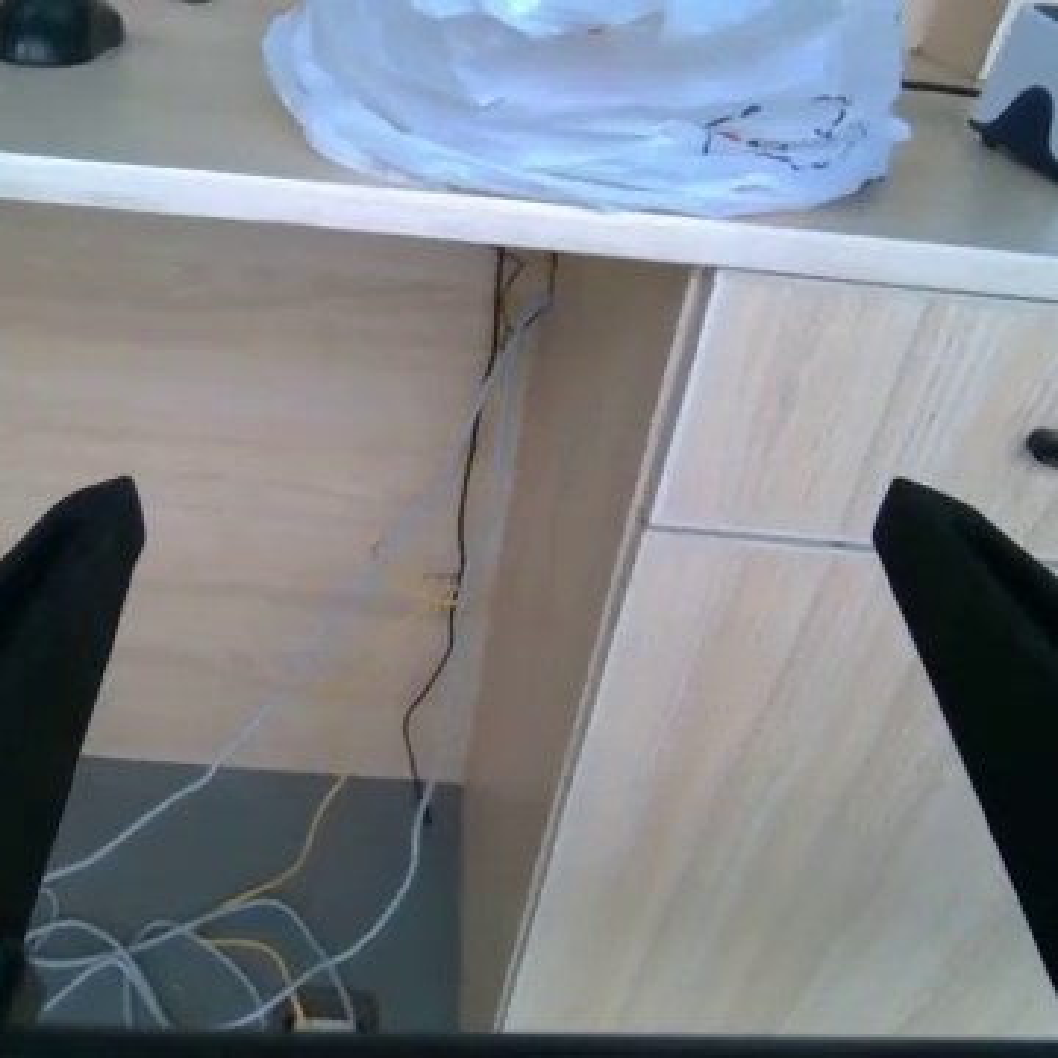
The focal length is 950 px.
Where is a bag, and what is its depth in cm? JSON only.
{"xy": [595, 89], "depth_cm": 31.6}
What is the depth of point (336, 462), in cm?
95.3
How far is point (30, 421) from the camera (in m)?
0.94
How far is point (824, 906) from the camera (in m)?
0.60
